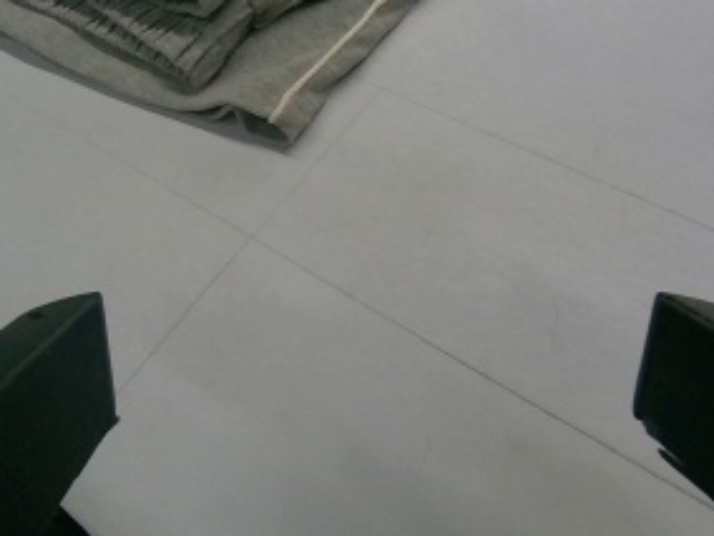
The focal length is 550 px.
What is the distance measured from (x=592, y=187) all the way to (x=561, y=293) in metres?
0.049

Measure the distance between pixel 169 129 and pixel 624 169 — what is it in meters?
0.188

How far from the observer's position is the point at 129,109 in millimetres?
243

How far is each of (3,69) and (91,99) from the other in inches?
2.22

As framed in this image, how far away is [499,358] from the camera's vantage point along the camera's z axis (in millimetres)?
182

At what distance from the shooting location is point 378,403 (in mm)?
175

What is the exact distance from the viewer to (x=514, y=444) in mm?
168

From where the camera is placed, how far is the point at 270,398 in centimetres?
17.7

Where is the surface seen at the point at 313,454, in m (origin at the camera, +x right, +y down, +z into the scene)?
(-0.014, 0.058, 0.168)

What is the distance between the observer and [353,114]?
0.237 meters

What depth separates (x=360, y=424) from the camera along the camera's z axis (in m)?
0.172

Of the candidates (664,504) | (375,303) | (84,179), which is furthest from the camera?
(84,179)

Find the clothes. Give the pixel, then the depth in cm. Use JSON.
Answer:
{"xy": [204, 41], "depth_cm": 22.8}

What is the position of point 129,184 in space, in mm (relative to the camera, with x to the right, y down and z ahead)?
(-95, -35, 222)

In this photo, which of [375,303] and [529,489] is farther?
[375,303]

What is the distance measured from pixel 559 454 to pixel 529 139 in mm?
124

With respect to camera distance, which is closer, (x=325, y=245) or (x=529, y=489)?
(x=529, y=489)

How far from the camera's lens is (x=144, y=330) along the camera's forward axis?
189 millimetres
